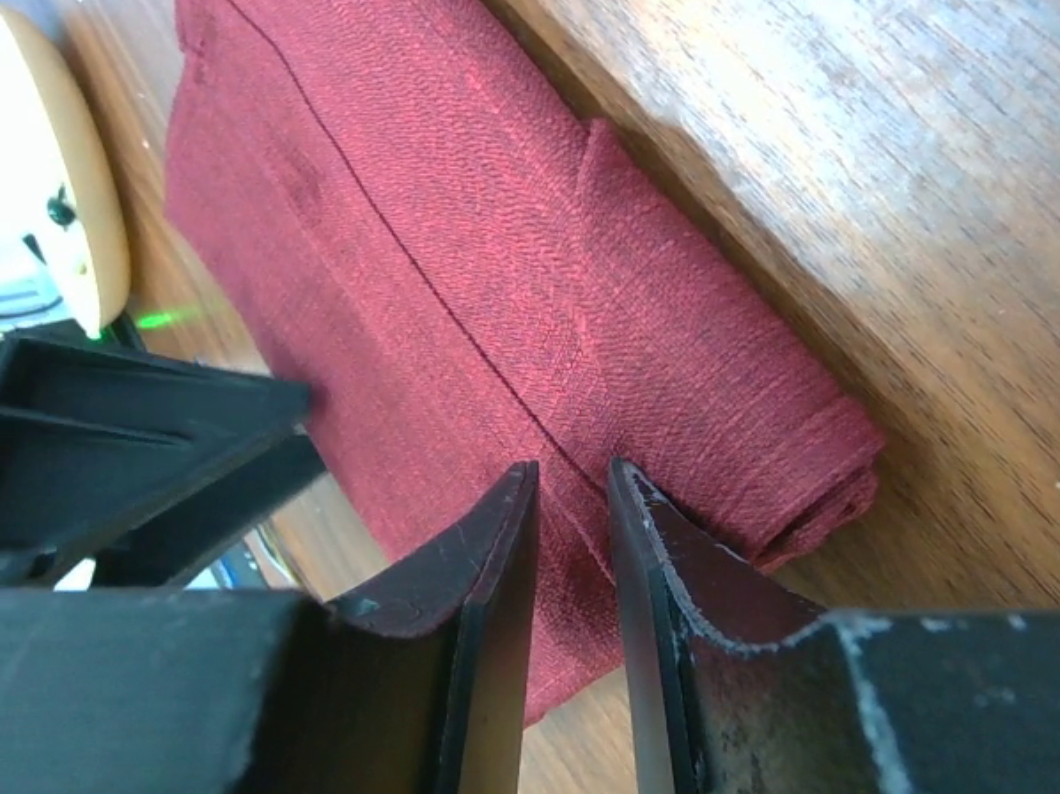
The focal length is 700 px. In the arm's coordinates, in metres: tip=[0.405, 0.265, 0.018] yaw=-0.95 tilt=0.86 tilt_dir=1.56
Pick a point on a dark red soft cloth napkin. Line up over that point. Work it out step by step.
Dark red soft cloth napkin: at (447, 252)
Spot straight below the gripper: (579, 473)
Error right in the image ≈ -0.042 m
Error up in the image ≈ 0.041 m
Image right, in the arm's axes = (cos(yaw), sin(yaw)) = (cos(-0.95), sin(-0.95)) = (0.582, -0.813)
Image up, in the arm's axes = (-sin(yaw), cos(yaw)) = (0.813, 0.582)
Move = error right * image right + error up * image up = -0.042 * (0.582, -0.813) + 0.041 * (0.813, 0.582) = (0.009, 0.058) m
New position = tip + move = (0.405, 0.265) + (0.009, 0.058) = (0.414, 0.323) m
Distance to move = sqrt(0.009^2 + 0.058^2) = 0.059 m
Lined up already (within 0.02 m)? 0.059 >= 0.02, so no
